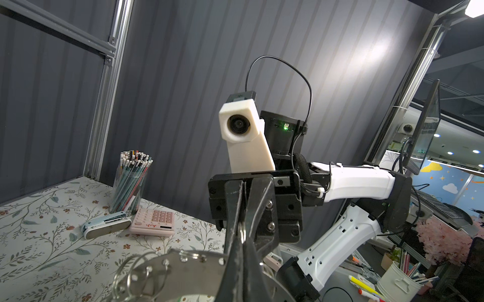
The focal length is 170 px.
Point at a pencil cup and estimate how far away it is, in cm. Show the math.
Location: (128, 186)
Opposite edges: (123, 210), (131, 171)
Apparent size = √((131 - 123)² + (210 - 171)²) = 40 px
Physical size ≈ 12.6 cm
Distance = focal length · physical size / apparent size = 170 · 12.6 / 40 = 53.5 cm
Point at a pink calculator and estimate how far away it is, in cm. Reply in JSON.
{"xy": [152, 221], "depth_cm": 53.5}
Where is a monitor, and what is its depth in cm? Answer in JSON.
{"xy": [427, 124], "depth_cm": 48.9}
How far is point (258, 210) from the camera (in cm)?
13.8
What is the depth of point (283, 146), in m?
0.24
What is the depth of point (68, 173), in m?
0.62
